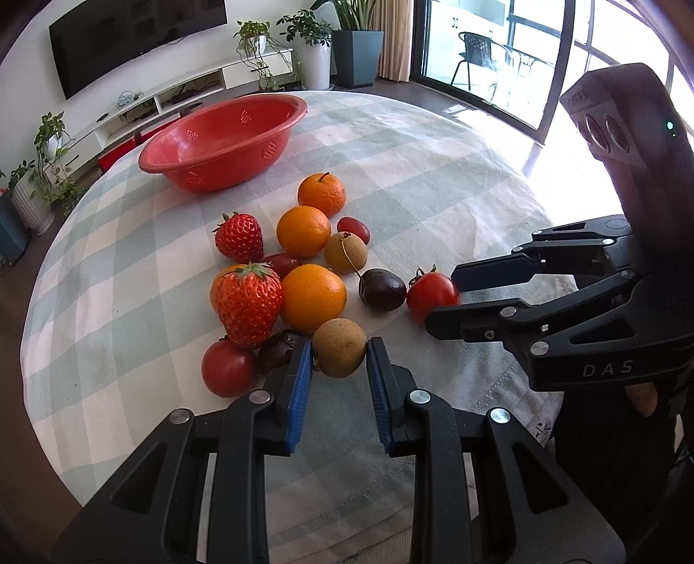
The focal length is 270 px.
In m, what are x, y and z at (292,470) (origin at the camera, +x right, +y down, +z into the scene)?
(-0.023, 0.098, 0.109)

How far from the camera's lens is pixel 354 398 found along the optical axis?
5.31 inches

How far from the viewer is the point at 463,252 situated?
0.634ft

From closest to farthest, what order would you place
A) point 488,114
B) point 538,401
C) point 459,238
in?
1. point 538,401
2. point 459,238
3. point 488,114

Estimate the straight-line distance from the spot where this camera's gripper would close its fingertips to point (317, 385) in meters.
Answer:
0.03

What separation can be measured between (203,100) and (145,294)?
2.18 metres

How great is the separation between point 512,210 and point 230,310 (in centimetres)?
26.4

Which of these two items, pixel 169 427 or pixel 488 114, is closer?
pixel 169 427

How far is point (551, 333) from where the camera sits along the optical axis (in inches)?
3.13

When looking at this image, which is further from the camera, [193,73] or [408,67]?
[408,67]

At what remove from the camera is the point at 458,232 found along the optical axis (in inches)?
8.11

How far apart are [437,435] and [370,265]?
140mm

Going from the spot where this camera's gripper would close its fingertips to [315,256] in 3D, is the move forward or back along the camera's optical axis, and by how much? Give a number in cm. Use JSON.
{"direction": "forward", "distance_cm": 6.1}

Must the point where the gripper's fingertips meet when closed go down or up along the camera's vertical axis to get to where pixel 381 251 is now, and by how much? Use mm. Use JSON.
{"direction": "up", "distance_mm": 54}

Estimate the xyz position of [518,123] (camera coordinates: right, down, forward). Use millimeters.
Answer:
(1401, -1201, 1474)

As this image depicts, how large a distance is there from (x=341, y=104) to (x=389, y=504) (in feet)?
1.66

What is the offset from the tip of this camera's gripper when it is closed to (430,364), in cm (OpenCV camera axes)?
(5.4, 1.5, 1.2)

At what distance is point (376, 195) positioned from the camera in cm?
23.5

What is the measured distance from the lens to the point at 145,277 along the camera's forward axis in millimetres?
188

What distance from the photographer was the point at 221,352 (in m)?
0.13

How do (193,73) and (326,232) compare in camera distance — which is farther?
(193,73)

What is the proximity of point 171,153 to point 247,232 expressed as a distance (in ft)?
0.67

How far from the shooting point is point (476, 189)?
242 millimetres

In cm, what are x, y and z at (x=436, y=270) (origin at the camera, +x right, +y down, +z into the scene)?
(7.1, -0.6, 18.4)

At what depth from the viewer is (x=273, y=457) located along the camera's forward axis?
114 mm

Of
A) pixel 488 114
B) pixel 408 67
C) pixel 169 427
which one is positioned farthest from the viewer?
pixel 408 67

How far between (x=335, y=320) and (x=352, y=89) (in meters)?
2.32
